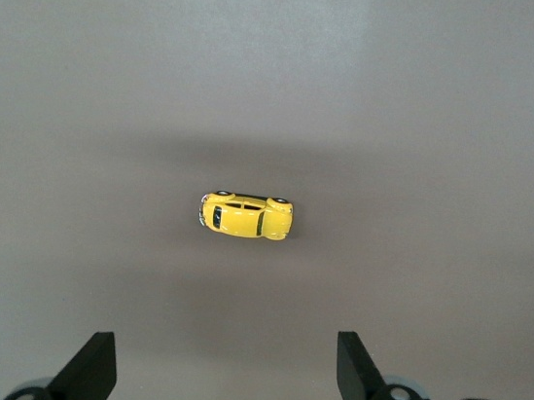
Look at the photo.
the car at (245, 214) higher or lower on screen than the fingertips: higher
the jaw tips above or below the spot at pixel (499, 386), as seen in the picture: above
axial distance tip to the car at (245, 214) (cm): 25.9
